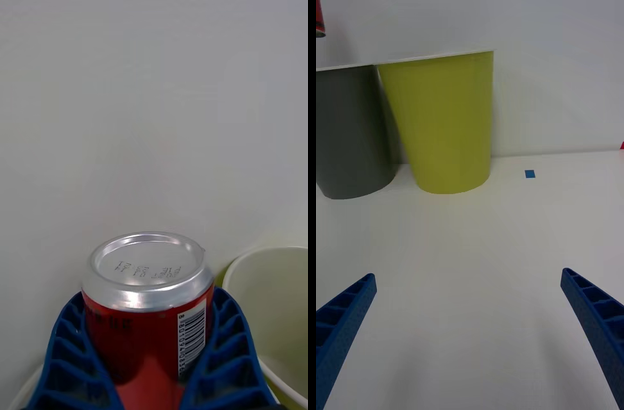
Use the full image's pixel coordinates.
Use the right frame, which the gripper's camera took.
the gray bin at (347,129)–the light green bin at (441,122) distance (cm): 18.2
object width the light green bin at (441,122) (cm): 16.9
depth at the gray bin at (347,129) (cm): 45.6
